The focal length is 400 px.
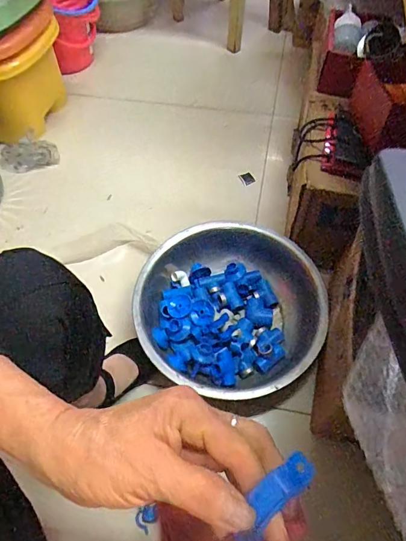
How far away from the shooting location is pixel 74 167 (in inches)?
43.85

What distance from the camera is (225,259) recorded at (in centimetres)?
83.9

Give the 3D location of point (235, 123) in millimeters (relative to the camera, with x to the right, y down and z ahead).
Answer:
(100, -447, 1211)

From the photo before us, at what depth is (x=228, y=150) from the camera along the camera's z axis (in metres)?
1.186

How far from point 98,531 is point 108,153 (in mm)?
909

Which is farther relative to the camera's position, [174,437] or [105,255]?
[105,255]

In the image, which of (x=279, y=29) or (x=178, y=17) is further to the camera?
(x=178, y=17)

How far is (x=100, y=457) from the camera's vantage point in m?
0.202

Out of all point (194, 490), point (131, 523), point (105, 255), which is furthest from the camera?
point (105, 255)

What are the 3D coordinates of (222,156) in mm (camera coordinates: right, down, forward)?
(58, -336, 1182)

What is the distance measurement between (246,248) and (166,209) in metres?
0.360

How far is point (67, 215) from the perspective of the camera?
103.9 centimetres

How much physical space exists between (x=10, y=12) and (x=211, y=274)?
28.25 inches

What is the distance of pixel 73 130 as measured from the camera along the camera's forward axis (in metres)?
1.169

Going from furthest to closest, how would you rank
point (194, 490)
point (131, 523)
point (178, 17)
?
1. point (178, 17)
2. point (131, 523)
3. point (194, 490)

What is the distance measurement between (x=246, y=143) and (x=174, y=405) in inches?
42.59

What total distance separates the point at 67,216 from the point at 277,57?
0.868 metres

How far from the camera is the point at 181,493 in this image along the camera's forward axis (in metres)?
0.192

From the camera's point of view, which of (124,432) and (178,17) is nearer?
(124,432)

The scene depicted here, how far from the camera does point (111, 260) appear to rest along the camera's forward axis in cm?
92.7

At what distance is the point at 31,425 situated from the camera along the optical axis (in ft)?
0.738

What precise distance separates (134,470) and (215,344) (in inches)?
21.30

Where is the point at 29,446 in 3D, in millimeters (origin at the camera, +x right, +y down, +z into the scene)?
(-96, 97, 220)
